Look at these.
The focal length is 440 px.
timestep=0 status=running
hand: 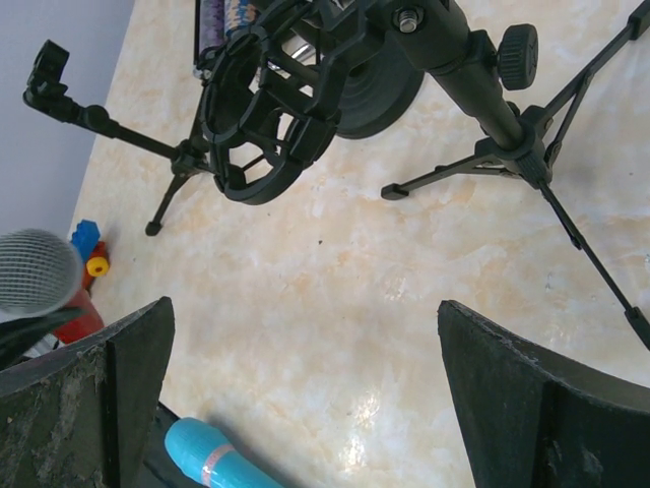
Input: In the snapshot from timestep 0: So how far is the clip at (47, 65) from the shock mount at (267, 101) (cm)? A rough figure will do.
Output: 32
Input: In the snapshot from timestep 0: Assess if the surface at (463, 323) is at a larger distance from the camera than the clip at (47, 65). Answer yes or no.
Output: No
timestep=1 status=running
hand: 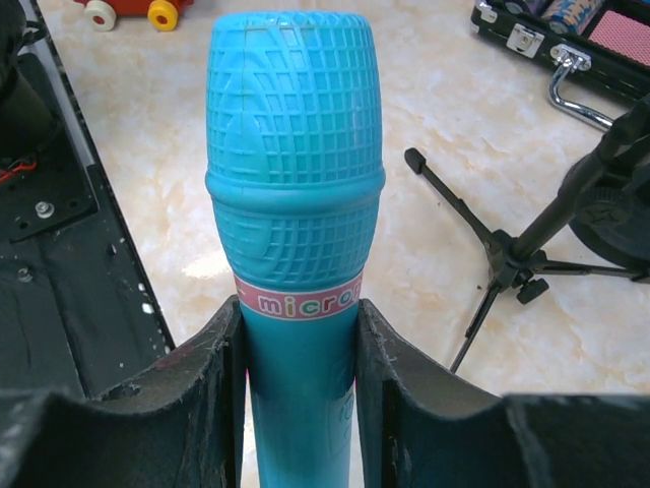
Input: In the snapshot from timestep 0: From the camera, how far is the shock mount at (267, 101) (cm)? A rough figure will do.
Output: 17
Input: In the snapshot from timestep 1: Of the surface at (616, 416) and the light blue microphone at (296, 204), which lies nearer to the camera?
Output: surface at (616, 416)
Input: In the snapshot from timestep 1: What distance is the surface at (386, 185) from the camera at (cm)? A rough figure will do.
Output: 37
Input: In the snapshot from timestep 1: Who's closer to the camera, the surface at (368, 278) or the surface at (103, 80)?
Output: surface at (368, 278)
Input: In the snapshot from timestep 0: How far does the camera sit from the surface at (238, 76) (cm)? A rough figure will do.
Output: 21
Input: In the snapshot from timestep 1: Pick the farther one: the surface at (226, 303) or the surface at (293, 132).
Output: surface at (226, 303)
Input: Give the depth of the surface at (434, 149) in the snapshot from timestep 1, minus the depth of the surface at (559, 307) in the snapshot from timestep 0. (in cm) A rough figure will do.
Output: 12
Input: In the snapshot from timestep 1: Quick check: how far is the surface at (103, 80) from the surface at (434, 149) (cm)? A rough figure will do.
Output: 32
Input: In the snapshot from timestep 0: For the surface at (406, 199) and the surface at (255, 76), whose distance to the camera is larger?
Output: surface at (406, 199)
